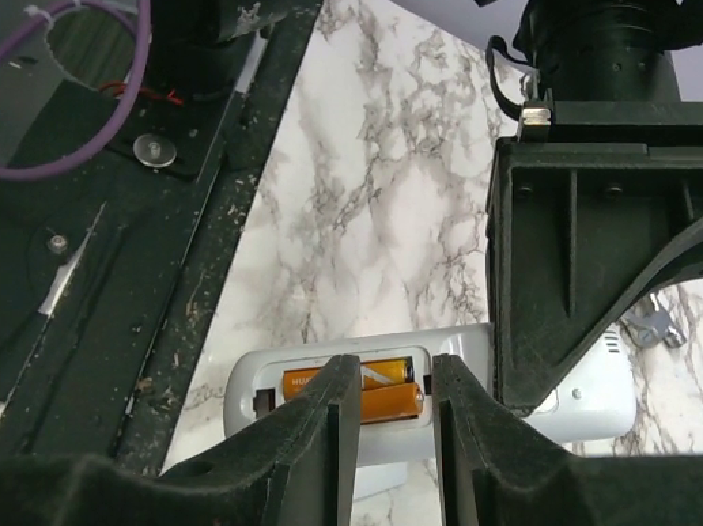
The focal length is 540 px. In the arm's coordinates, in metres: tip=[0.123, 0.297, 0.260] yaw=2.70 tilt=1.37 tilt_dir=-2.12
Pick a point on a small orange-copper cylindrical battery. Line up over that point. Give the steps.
Small orange-copper cylindrical battery: pixel (395, 402)
Where the gripper would land: (233, 483)
Offset right in the picture ≈ 0.012 m
Offset up in the picture ≈ -0.002 m
Picture right, in the arm's axes = (cos(yaw), sin(yaw)) = (cos(2.70), sin(2.70)) = (-0.904, 0.427)
Picture up, in the arm's axes = (-sin(yaw), cos(yaw)) = (-0.427, -0.904)
Move = offset right × picture right + offset up × picture up = 0.012 × (-0.904, 0.427) + (-0.002) × (-0.427, -0.904) = (-0.010, 0.007) m
Goal = tip + move = (0.123, 0.297) + (-0.010, 0.007) = (0.113, 0.304) m
Length of the move = √((-0.010)² + 0.007²) = 0.012 m
Lined up before moving (within 0.02 m)? 0.012 < 0.02, so yes
